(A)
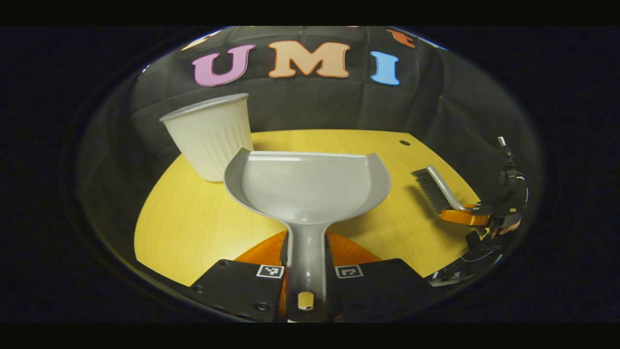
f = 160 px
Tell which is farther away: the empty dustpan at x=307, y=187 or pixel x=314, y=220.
The empty dustpan at x=307, y=187

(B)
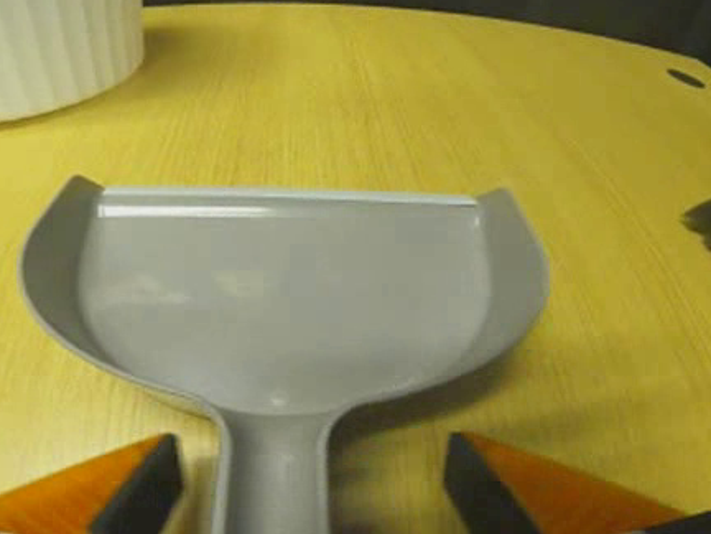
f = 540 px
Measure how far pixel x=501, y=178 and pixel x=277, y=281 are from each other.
14.1 centimeters

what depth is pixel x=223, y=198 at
20.2 centimeters

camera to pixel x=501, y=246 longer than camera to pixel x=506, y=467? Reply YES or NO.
YES

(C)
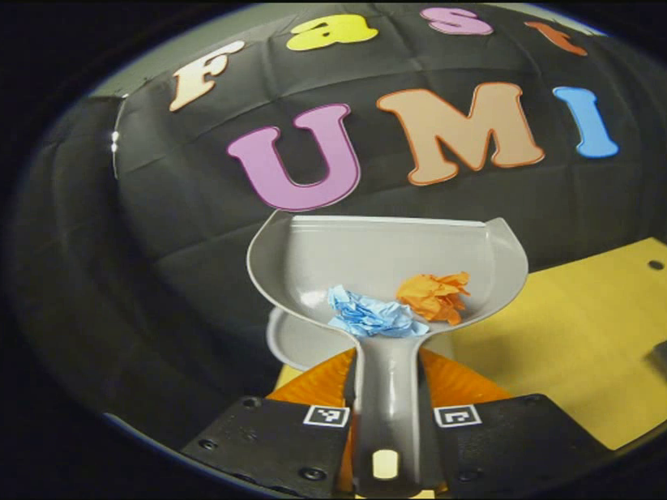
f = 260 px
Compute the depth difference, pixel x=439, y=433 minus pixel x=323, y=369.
-5.5 centimeters

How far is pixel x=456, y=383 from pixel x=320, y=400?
5.5 centimeters

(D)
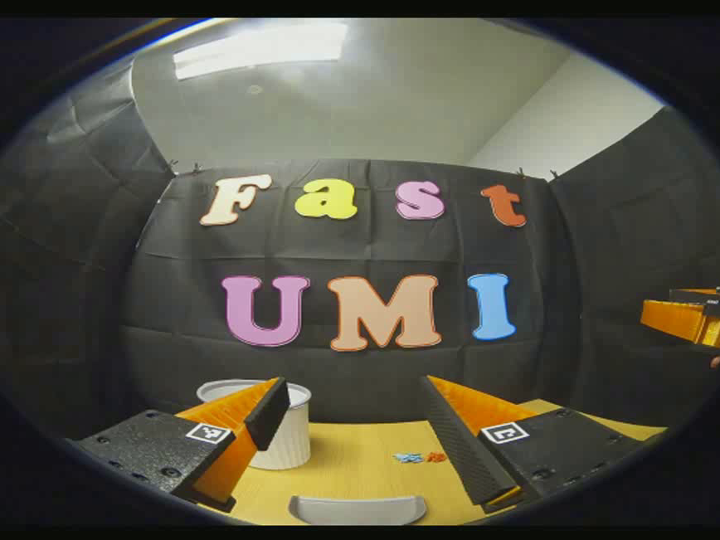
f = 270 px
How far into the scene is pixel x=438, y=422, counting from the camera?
10.4 centimeters

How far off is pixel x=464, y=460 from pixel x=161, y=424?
11.3 centimeters

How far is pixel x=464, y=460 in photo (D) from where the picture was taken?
6.6 centimeters

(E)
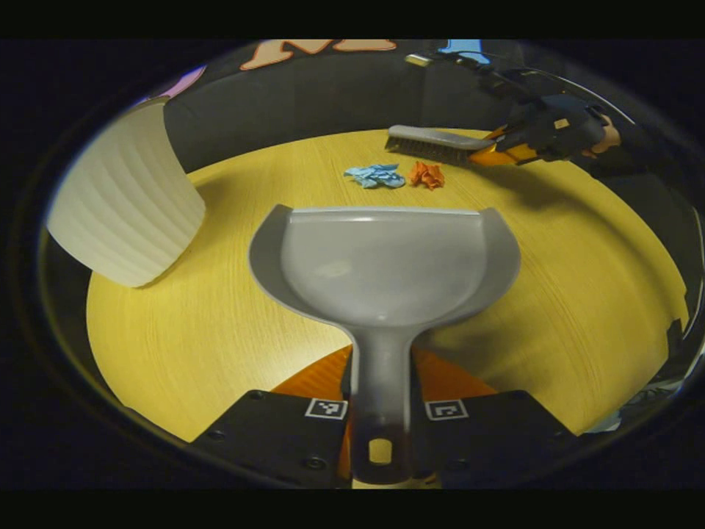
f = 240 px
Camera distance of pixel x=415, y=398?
8.2 centimeters

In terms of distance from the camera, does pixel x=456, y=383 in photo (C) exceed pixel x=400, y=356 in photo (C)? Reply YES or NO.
NO

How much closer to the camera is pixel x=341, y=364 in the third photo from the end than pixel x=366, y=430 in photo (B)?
4.6 centimeters

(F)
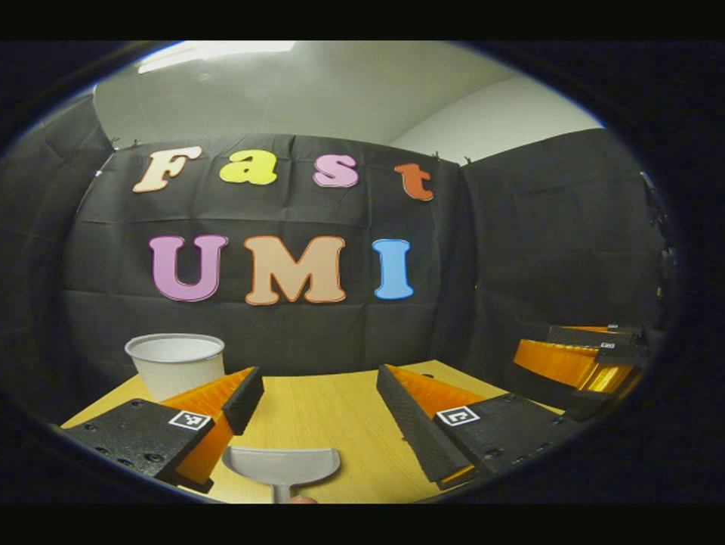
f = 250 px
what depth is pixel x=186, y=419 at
5.2 centimeters

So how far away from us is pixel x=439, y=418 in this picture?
7.0 centimeters

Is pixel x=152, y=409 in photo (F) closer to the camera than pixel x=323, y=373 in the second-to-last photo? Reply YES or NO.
YES

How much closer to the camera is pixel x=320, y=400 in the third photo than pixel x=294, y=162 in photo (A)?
12.2 centimeters

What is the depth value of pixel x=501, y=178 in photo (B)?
26.4 centimeters

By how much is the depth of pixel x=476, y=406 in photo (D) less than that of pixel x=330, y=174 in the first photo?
9.8 centimeters

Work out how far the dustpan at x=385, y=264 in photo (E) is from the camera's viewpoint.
19.0 centimeters

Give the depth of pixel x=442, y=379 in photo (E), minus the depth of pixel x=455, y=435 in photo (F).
3.4 centimeters

